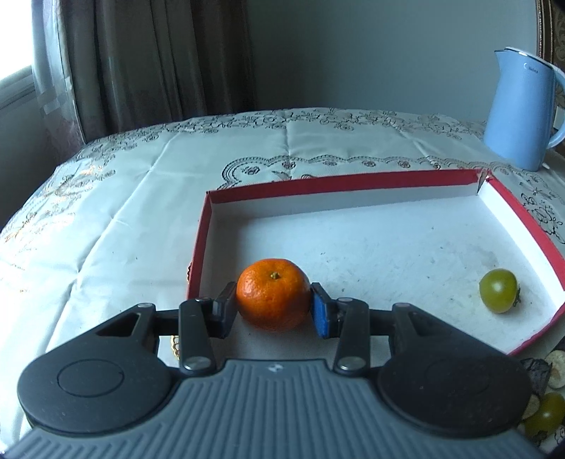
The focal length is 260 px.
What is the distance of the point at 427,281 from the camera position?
0.178 metres

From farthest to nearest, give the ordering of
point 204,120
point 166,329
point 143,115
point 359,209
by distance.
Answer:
point 143,115 > point 204,120 > point 359,209 > point 166,329

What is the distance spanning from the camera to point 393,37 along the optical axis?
0.784 metres

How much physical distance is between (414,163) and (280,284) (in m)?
0.298

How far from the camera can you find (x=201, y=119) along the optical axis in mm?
512

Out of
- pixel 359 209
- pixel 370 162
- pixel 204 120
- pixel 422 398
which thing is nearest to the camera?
pixel 422 398

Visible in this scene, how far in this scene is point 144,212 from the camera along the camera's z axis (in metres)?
0.269

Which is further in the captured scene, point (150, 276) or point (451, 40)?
point (451, 40)

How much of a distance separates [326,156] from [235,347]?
0.896ft

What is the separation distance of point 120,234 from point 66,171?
0.326 metres

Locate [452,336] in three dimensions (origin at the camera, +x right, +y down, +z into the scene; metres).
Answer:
(0.054, 0.035, 0.063)

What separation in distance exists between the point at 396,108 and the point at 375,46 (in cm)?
28.3

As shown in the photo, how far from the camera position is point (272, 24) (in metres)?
0.916

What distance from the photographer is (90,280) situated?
194 millimetres

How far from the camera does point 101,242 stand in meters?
0.233

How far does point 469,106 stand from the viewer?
808 mm

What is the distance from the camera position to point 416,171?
0.239m

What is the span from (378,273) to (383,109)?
1.039 m

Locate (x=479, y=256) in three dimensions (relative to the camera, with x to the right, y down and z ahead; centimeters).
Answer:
(18.9, 3.0, 19.1)

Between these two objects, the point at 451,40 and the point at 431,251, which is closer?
the point at 431,251

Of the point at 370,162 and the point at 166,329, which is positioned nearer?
the point at 166,329

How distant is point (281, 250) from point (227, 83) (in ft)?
3.433

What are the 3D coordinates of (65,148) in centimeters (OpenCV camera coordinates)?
(-57.2, -20.6, 52.5)
